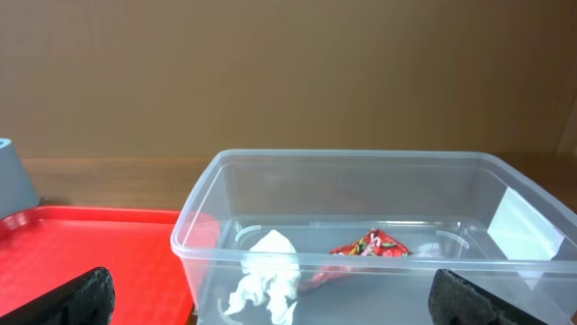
Which one is deeper in the image, the spot at pixel 290,92 or the spot at pixel 369,205?
(A) the spot at pixel 290,92 (B) the spot at pixel 369,205
(A) the spot at pixel 290,92
If I'm looking through this camera, how far away is the spot at pixel 18,169?
(A) 88.5 centimeters (B) 43.9 centimeters (C) 62.4 centimeters (D) 125.6 centimeters
(B) 43.9 centimeters
Camera-to-spot at pixel 398,87 range?
(A) 58.5 centimeters (B) 120.7 centimeters
(A) 58.5 centimeters
Would the spot at pixel 445,313 be farther from the viewpoint than the spot at pixel 452,216?
(A) No (B) Yes
(A) No
Straight-line distance, the spot at pixel 452,216 to the spot at pixel 369,205?
(A) 4.7 centimeters (B) 10.0 centimeters
(B) 10.0 centimeters
Need depth of the spot at pixel 98,91 from the camera.
(A) 30.2 centimeters (B) 57.2 centimeters
(B) 57.2 centimeters
The spot at pixel 398,87 to the spot at pixel 98,91, how far?
(A) 26.3 centimeters (B) 6.4 centimeters (C) 53.2 centimeters (D) 13.0 centimeters
(C) 53.2 centimeters
Find the distance between the spot at pixel 18,169 and the spot at pixel 445,313.
(A) 54.7 centimeters (B) 116.2 centimeters
(A) 54.7 centimeters
